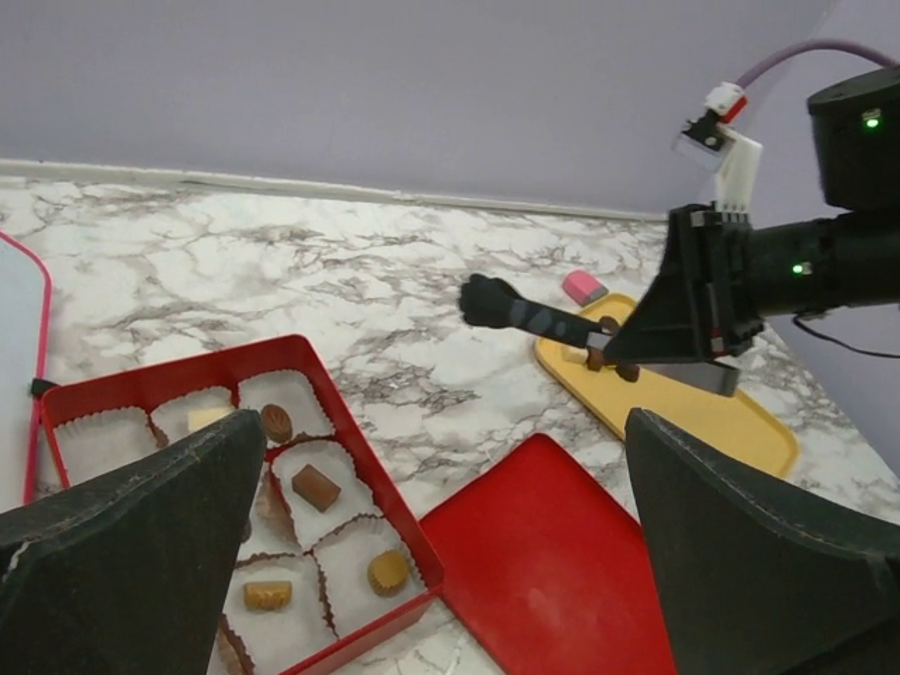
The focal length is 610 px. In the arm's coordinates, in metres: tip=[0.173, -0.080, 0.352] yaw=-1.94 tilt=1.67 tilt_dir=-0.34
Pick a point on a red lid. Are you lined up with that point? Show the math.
Red lid: pixel (535, 537)
Spot straight below the gripper: below the image
Error right in the image ≈ 0.186 m
Error up in the image ≈ 0.175 m
Image right, in the arm's axes = (cos(yaw), sin(yaw)) = (cos(-1.94), sin(-1.94)) = (-0.361, -0.933)
Image up, in the arm's axes = (-sin(yaw), cos(yaw)) = (0.933, -0.361)
Move = error right · image right + error up · image up = 0.186 · (-0.361, -0.933) + 0.175 · (0.933, -0.361) = (0.096, -0.237) m
Target = tip + move = (0.173, -0.080) + (0.096, -0.237) = (0.269, -0.317) m
Length of the move = √(0.096² + (-0.237)²) = 0.256 m
Lined up (within 0.02 m)? 0.256 ≥ 0.02, so no
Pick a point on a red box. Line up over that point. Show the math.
Red box: pixel (141, 387)
Spot straight below the gripper: below the image
Error right in the image ≈ -0.157 m
Error up in the image ≈ 0.223 m
Image right, in the arm's axes = (cos(yaw), sin(yaw)) = (cos(-1.94), sin(-1.94)) = (-0.361, -0.933)
Image up, in the arm's axes = (-sin(yaw), cos(yaw)) = (0.933, -0.361)
Move = error right · image right + error up · image up = -0.157 · (-0.361, -0.933) + 0.223 · (0.933, -0.361) = (0.265, 0.066) m
Target = tip + move = (0.173, -0.080) + (0.265, 0.066) = (0.438, -0.014) m
Length of the move = √(0.265² + 0.066²) = 0.273 m
Lined up to begin with (within 0.02 m)? 0.273 ≥ 0.02, so no
